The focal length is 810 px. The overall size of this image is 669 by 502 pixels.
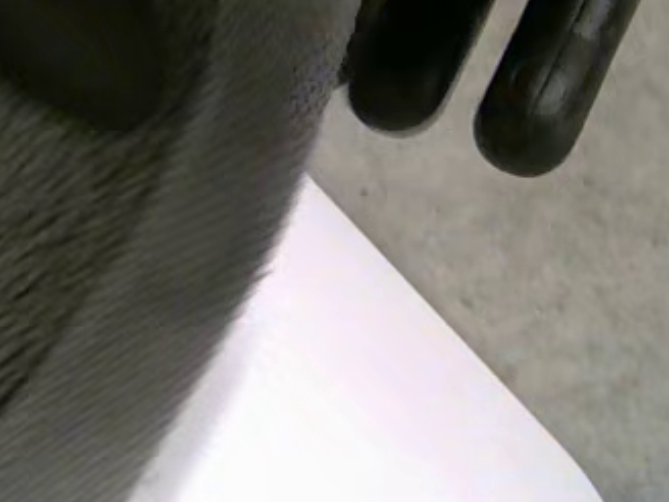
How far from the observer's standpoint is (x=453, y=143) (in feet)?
1.61

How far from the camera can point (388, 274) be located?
1.654ft

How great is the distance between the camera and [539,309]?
1.693 feet

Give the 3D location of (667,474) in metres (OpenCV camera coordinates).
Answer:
(0.208, 0.138, 0.536)

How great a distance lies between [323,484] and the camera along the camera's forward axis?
295mm

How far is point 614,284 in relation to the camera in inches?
19.80

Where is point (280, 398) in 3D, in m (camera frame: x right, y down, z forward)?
(-0.021, 0.055, 0.313)

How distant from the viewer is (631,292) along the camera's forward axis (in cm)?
50.3

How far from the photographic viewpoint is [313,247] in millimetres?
441

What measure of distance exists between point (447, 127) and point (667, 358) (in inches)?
7.65

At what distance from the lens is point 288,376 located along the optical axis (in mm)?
328

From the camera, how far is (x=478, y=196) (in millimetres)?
499

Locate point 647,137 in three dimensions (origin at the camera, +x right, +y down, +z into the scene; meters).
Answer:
(0.181, -0.066, 0.472)

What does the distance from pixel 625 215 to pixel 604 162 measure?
0.03 m

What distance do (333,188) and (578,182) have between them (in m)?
0.15
